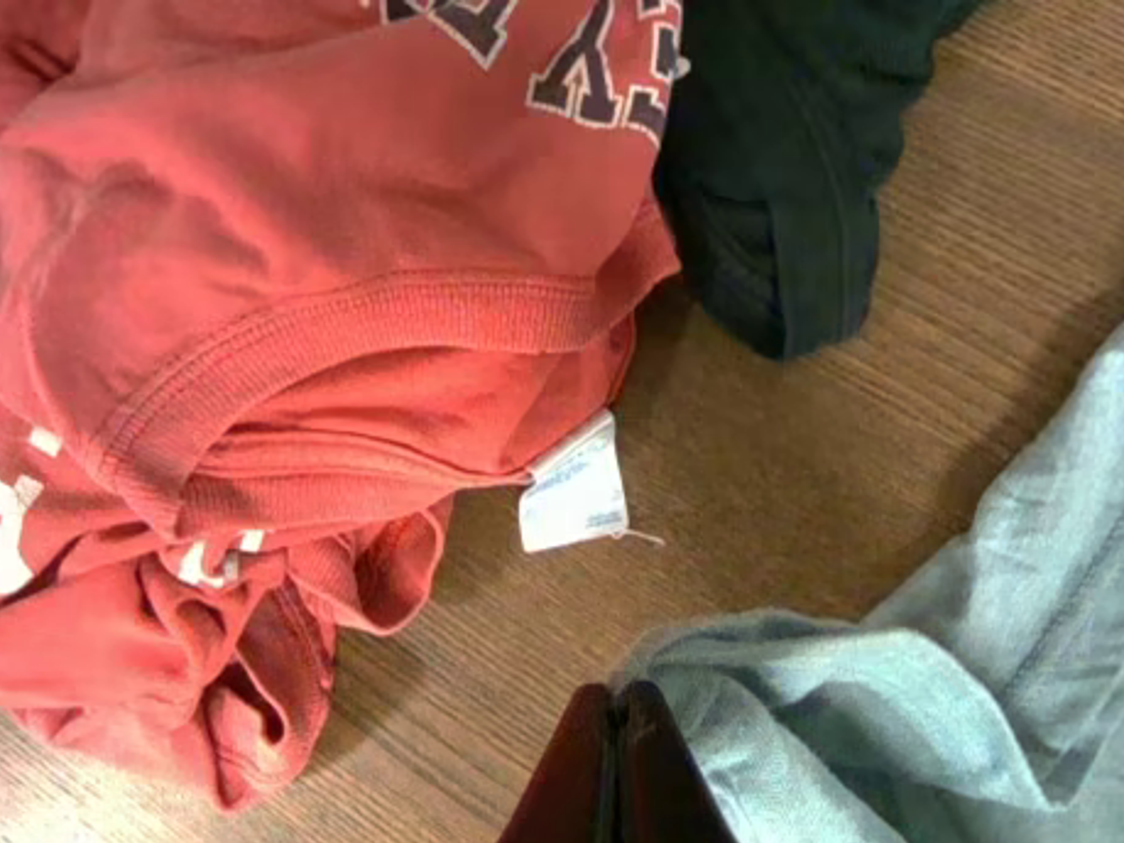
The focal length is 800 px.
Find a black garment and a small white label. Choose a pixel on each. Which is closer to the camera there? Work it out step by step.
Black garment: at (811, 69), depth ~ 20.9 cm
Small white label: at (571, 501), depth ~ 23.4 cm
Depths: 20.9 < 23.4
Closer: black garment
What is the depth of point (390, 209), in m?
0.18
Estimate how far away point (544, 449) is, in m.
0.22
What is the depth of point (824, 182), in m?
0.21
